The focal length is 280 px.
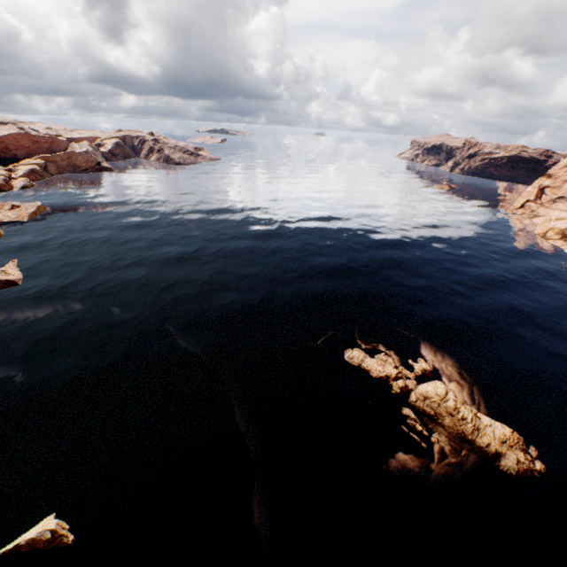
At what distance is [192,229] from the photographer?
2429 inches

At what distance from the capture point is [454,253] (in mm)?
58094

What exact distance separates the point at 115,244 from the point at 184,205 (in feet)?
88.9

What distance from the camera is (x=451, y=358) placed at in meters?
32.6

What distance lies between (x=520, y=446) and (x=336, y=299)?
80.4 ft

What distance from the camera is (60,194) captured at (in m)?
78.6

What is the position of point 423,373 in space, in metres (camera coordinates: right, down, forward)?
(14.96, 9.64, 30.39)

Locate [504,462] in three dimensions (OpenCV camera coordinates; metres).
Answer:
(17.47, 14.18, 22.41)

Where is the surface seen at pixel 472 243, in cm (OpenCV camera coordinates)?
(4253, -906, 6375)

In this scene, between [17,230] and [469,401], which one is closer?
[469,401]

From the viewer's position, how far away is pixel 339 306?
40.0 meters

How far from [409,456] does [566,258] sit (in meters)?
64.0

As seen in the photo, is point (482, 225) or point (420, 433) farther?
point (482, 225)

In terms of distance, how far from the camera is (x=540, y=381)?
30328 mm

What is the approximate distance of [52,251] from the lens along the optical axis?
49.8 metres

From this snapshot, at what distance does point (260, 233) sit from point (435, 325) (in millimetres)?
38735

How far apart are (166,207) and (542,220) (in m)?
102

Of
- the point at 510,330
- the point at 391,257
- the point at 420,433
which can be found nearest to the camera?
the point at 420,433

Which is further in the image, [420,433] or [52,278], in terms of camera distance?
[52,278]

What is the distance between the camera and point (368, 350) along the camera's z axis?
32.9 meters

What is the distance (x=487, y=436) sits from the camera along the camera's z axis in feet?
77.0

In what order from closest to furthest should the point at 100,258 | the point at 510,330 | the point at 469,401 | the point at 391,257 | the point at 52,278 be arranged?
the point at 469,401
the point at 510,330
the point at 52,278
the point at 100,258
the point at 391,257

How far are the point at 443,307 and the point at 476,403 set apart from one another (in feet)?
54.1
